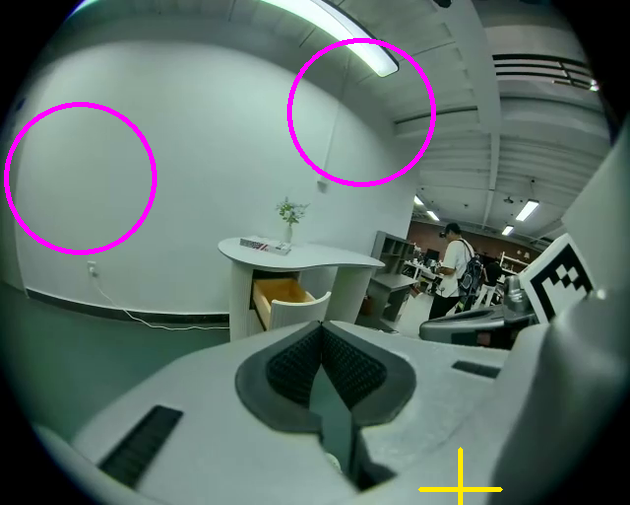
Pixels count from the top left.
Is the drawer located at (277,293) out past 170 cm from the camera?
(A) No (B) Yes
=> A
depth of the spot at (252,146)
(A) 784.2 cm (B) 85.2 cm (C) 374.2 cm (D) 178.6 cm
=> B
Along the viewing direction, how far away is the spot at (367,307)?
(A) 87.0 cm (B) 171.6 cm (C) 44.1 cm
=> B
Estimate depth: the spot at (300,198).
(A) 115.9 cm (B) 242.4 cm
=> A
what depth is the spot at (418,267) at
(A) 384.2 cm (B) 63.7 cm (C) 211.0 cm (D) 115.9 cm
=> A
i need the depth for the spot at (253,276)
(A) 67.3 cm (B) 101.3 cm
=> A
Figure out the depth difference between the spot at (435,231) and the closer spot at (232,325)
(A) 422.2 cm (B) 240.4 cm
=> A
